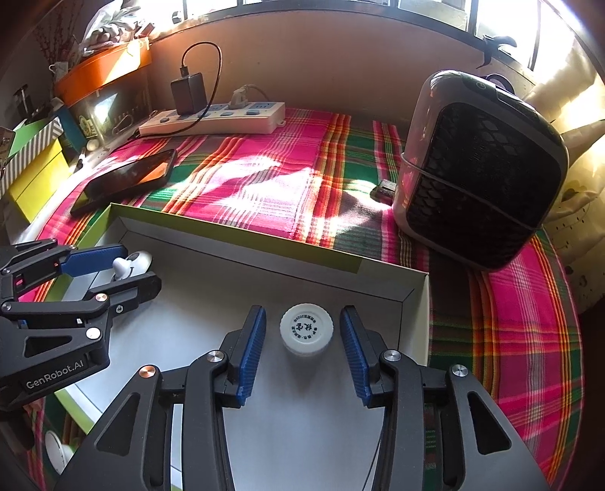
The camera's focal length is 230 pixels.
- From the camera's point of view, is the surface at (320, 78) more than 100 millimetres away?
[1] No
[2] Yes
- 2
- Tell me the distance between the camera and the surface at (368, 289).
[1] 134 millimetres
[2] 403 millimetres
[3] 232 millimetres
- 1
- the depth at the surface at (304, 413)?
[1] 165 millimetres
[2] 272 millimetres
[3] 101 millimetres
- 3
- At what distance from the camera does the surface at (341, 353) appear?
[1] 120 millimetres
[2] 79 millimetres
- 1
- Give me the range from the camera to the surface at (335, 351).
[1] 259 millimetres
[2] 120 millimetres
- 2
- Is the surface at (214, 199) less than 500 millimetres out from the lens?
[1] Yes
[2] No
- 1
